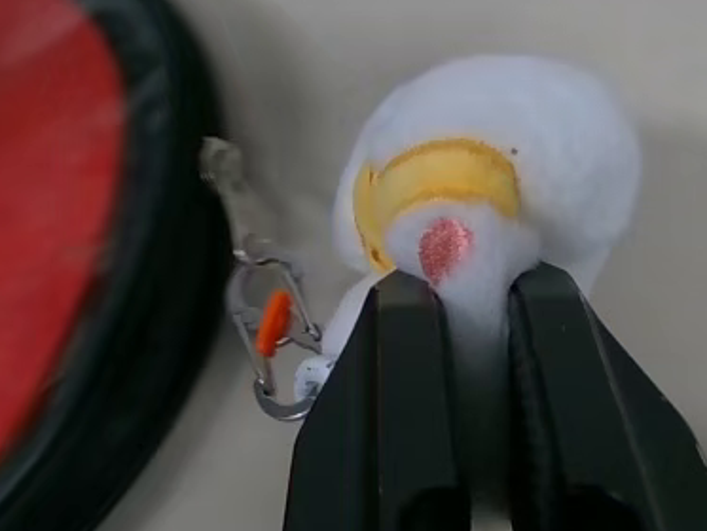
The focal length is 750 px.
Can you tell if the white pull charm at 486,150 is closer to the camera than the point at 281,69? Yes
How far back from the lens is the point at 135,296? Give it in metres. Around 0.153 metres
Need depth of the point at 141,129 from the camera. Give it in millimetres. Around 166 millimetres
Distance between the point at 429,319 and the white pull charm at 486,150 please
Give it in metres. Around 0.026 metres
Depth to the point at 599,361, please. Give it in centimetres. Around 7.0 centimetres
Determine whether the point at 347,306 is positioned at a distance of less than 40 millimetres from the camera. No
